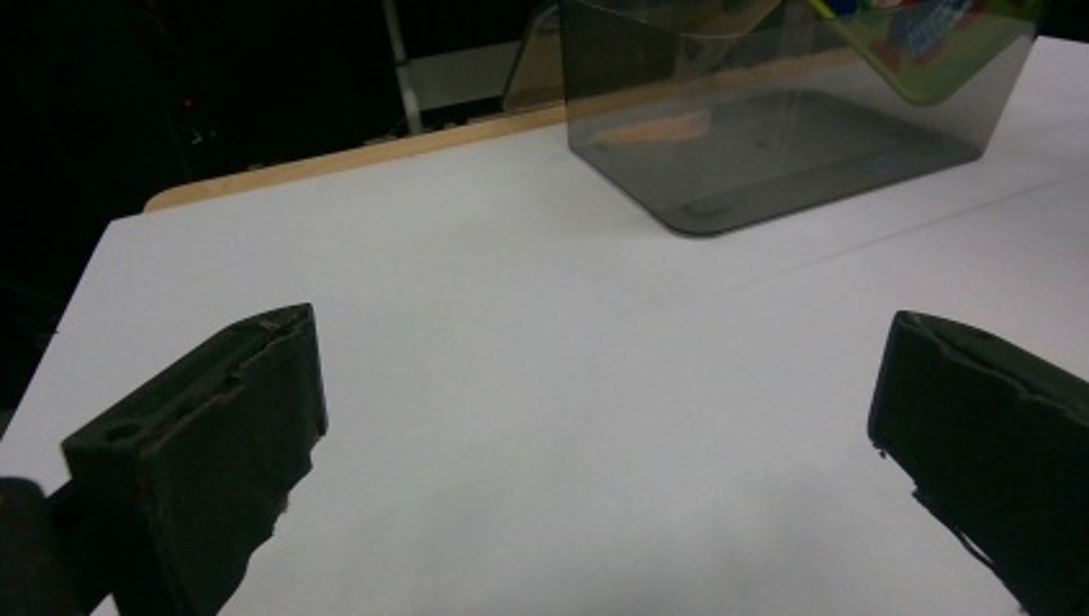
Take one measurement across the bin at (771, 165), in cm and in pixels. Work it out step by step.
Physical size ≈ 25.4 cm
Edges: (568, 118), (997, 118)
Size in the image = 997 - 568 = 429 px
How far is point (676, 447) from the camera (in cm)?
19.1
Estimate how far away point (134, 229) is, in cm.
35.2
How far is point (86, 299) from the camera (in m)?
0.294
